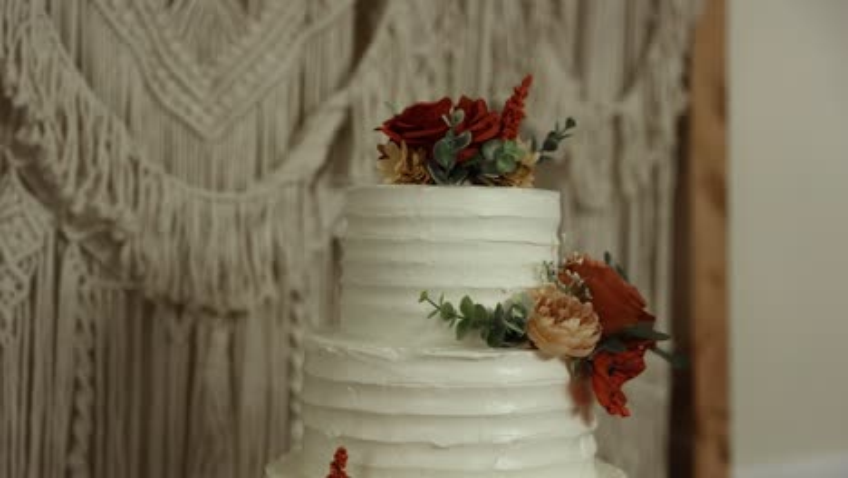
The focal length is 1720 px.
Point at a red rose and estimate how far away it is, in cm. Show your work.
Position in the image: (609, 296)
Edge pixels: (575, 259), (636, 323)
Size in the image = sqrt((636 - 575)^2 + (323 - 259)^2) = 88 px
Physical size: about 6.1 cm
Depth = focal length * physical size / size in the image = 1720 * 6.1 / 88 = 119.2 cm
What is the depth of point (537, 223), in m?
1.203
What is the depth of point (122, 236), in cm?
143.2
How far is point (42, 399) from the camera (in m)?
1.401
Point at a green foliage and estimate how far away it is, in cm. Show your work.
Position in the image: (484, 319)
Edge pixels: (419, 301), (526, 326)
Size in the image = sqrt((526 - 419)^2 + (326 - 301)^2) = 110 px
Physical size: about 7.5 cm
Depth = focal length * physical size / size in the image = 1720 * 7.5 / 110 = 117.3 cm
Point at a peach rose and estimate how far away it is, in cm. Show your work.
Position in the image: (562, 325)
Edge pixels: (531, 296), (593, 350)
Size in the image = sqrt((593 - 531)^2 + (350 - 296)^2) = 82 px
Physical size: about 5.5 cm
Depth = focal length * physical size / size in the image = 1720 * 5.5 / 82 = 115.4 cm
